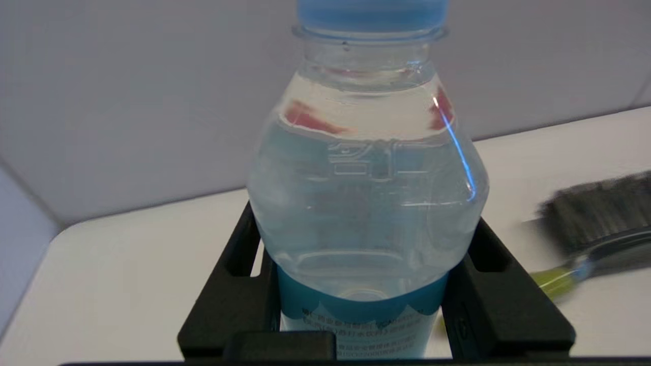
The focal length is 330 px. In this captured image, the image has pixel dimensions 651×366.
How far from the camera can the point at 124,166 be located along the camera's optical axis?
1.194 feet

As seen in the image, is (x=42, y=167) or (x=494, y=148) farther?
(x=494, y=148)

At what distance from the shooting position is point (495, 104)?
1.445 ft

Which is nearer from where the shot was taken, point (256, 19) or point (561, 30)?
point (256, 19)

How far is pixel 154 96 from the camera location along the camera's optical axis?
1.068 ft

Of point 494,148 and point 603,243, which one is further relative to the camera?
point 494,148

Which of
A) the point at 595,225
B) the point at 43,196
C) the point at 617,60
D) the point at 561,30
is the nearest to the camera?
the point at 595,225

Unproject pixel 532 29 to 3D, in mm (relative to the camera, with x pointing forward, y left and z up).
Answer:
(379, -236, 184)

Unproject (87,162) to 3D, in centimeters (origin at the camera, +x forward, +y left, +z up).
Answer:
(35.1, 26.3, 2.6)

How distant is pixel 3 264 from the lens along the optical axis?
0.308m

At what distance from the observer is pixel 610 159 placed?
1.413ft

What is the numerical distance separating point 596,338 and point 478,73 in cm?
29.9

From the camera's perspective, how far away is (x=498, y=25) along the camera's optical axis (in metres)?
0.365

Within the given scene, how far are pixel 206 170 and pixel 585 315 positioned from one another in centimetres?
40.8

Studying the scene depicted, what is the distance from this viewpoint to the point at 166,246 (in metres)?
0.359

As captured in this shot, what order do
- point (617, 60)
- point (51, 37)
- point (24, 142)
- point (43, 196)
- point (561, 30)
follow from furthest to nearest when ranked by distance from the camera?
point (617, 60)
point (561, 30)
point (43, 196)
point (24, 142)
point (51, 37)

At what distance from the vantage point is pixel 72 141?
0.332 meters

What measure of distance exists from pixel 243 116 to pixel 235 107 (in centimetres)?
1.3

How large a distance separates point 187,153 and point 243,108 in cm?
8.5

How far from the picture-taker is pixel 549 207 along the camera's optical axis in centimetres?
33.3

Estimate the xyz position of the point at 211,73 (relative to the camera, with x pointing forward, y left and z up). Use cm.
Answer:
(32.5, 11.8, 11.3)

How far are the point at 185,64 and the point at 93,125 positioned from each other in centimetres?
11.4

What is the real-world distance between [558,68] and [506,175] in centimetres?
15.8
